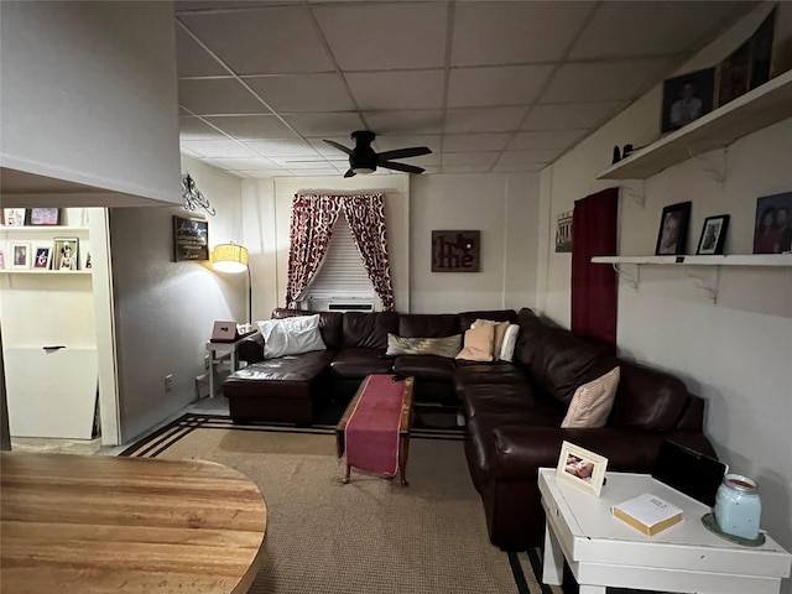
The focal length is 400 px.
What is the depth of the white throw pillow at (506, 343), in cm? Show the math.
Edges: (515, 323), (504, 361)
Real size ≈ 38.6 cm
Size in pixels = √((515 - 504)² + (361 - 323)²) = 40 px
Depth = focal length × real size / size in pixels = 400 × 38.6 / 40 = 386.0 cm
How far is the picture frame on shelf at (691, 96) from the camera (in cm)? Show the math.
Edges: (714, 67), (661, 133)
Real size ≈ 39.2 cm
Size in pixels = √((714 - 661)² + (133 - 67)²) = 85 px
Depth = focal length × real size / size in pixels = 400 × 39.2 / 85 = 184.5 cm
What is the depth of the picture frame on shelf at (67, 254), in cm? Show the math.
Edges: (65, 238), (65, 270)
Real size ≈ 26.0 cm
Size in pixels = 270 - 238 = 32 px
Depth = focal length × real size / size in pixels = 400 × 26.0 / 32 = 325.0 cm
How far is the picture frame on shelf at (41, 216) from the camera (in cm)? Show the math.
Edges: (25, 216), (61, 216)
Real size ≈ 28.6 cm
Size in pixels = 61 - 25 = 36 px
Depth = focal length × real size / size in pixels = 400 × 28.6 / 36 = 317.8 cm
